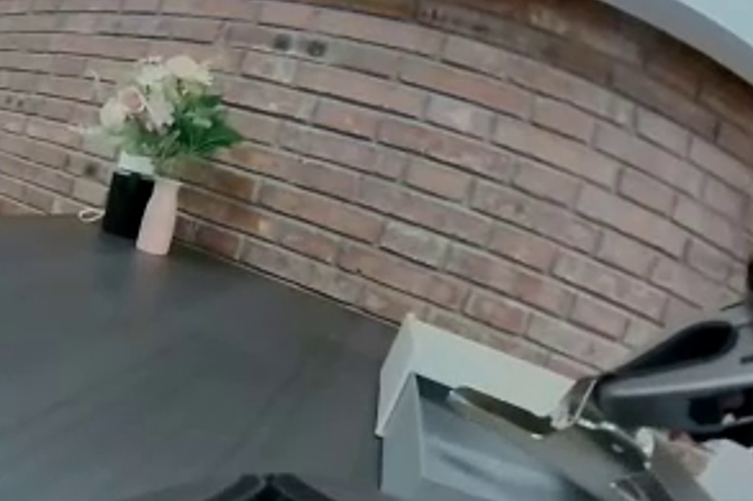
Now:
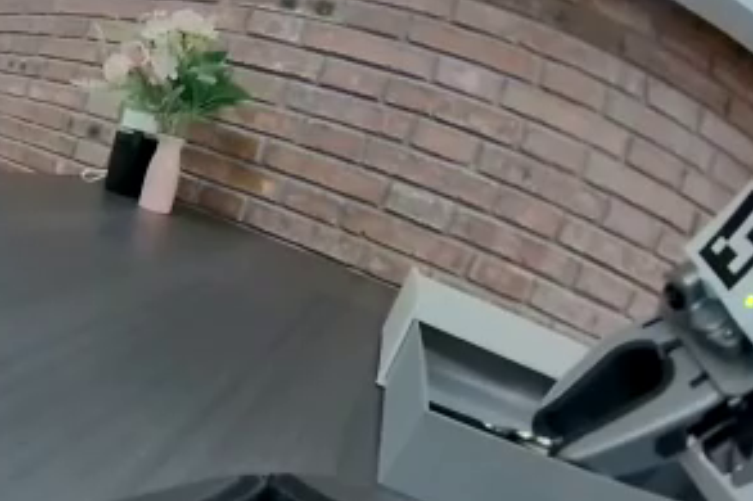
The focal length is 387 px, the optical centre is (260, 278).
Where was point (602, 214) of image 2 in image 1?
[595, 245]
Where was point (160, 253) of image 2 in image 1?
[158, 296]
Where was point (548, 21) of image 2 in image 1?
[537, 56]
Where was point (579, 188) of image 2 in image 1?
[572, 221]
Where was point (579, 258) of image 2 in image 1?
[574, 289]
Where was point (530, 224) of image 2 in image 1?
[524, 258]
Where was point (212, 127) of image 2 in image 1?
[208, 167]
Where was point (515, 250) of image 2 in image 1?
[510, 284]
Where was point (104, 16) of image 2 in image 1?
[100, 56]
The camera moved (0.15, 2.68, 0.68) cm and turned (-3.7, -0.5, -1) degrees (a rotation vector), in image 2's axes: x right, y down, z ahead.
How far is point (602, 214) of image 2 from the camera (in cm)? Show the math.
Same point in image 1: (595, 245)
Lens distortion: too large to triangulate
Estimated depth ≈ 52.9 cm
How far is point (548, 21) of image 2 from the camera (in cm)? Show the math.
Same point in image 1: (537, 56)
Lens distortion: too large to triangulate
Estimated depth ≈ 49.8 cm
